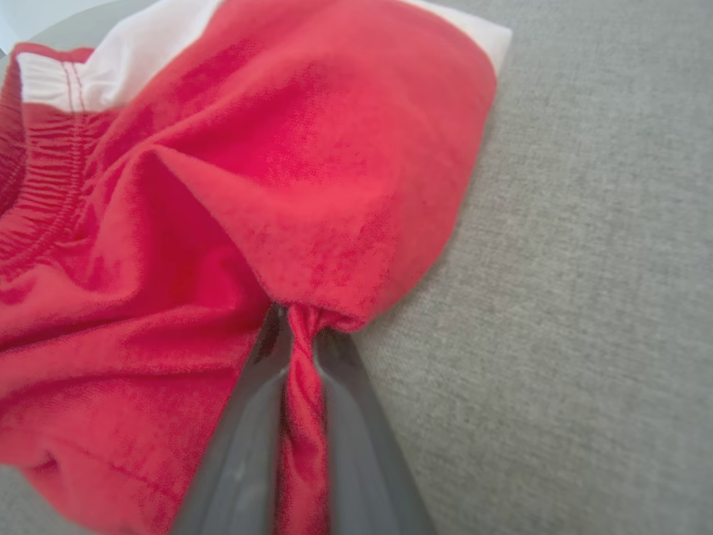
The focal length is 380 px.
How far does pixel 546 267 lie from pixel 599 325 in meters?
0.02

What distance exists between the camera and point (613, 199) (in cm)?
9.7

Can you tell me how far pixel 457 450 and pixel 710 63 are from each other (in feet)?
0.47

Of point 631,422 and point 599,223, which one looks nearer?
point 631,422

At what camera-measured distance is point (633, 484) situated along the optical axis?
0.220 feet

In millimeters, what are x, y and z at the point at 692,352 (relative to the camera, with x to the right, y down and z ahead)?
(64, 16, 77)

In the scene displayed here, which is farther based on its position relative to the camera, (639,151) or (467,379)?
(639,151)

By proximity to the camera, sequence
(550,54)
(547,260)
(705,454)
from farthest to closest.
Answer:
1. (550,54)
2. (547,260)
3. (705,454)

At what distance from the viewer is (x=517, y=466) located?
71 mm

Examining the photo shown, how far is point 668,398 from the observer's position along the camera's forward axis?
73 millimetres

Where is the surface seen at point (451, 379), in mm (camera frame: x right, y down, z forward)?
(19, 23, 79)

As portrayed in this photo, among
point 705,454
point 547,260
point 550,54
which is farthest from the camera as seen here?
point 550,54

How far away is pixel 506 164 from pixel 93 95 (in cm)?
14.4

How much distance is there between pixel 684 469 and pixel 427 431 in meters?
0.04

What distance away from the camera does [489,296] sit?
0.09 meters

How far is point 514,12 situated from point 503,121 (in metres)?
0.07

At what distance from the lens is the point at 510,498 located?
6.8 cm

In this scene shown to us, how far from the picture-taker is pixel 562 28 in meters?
0.14

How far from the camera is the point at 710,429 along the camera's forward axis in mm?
70

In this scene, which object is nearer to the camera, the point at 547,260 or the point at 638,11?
the point at 547,260

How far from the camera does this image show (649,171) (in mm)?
100

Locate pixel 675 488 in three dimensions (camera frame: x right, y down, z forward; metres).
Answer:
(0.054, 0.037, 0.066)
